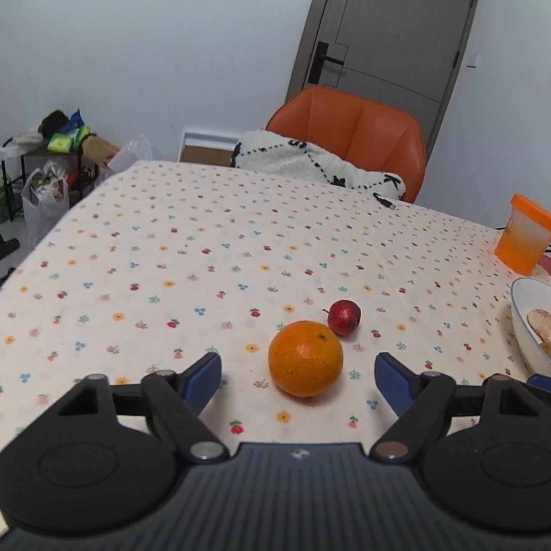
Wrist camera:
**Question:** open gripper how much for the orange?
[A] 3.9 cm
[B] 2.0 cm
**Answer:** A

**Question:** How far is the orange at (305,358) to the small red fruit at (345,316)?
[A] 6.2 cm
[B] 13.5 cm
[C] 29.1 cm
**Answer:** A

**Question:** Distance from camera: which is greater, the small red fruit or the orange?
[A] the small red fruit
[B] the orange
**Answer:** A

